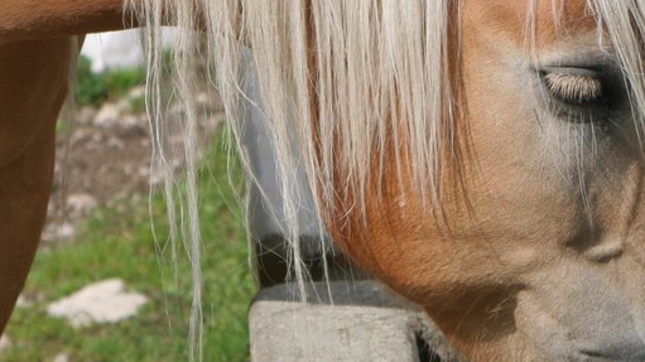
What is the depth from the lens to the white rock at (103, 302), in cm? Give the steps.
Opposite edges: (46, 312), (148, 299)
True size across the line of sight ≈ 28.3 cm
Size in pixels = √((148 − 46)² + (312 − 299)²) = 103 px
Focal length ≈ 1590 px
Distance from the camera = focal length × true size / size in pixels = 1590 × 28.3 / 103 = 436.9 cm
